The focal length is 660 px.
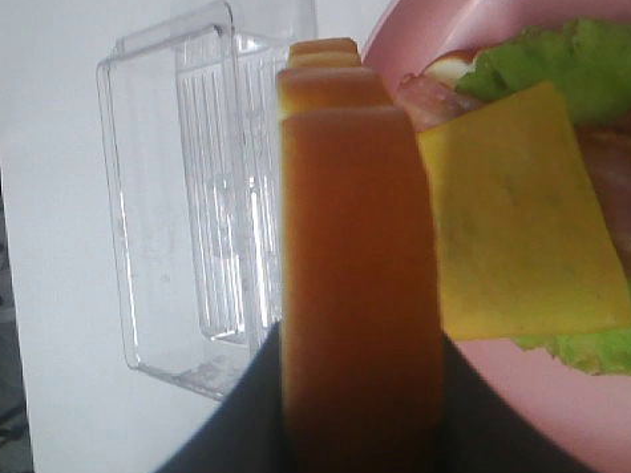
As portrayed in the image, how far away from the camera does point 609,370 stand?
216 mm

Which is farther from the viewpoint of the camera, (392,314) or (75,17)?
(75,17)

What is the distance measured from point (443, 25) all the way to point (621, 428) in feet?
0.531

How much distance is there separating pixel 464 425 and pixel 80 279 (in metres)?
0.545

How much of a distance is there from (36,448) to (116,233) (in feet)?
1.318

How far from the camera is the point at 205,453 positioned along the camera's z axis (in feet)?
0.260

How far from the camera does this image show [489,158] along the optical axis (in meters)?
0.222

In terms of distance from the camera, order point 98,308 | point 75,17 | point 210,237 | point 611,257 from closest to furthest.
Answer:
point 611,257 → point 210,237 → point 75,17 → point 98,308

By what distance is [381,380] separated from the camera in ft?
0.256

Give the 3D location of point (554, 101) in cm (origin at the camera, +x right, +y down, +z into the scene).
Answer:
(7.5, -4.2, 20.3)

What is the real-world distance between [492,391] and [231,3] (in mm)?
333

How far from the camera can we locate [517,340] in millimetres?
238

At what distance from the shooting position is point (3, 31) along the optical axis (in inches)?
25.05

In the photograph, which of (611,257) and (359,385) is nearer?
(359,385)

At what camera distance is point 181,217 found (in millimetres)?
442

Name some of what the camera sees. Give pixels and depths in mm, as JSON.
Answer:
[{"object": "cheese", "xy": [520, 218], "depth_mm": 217}]

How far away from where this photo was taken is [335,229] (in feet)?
0.257

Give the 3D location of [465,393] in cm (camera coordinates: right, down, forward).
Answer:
(2.0, 2.1, 8.9)
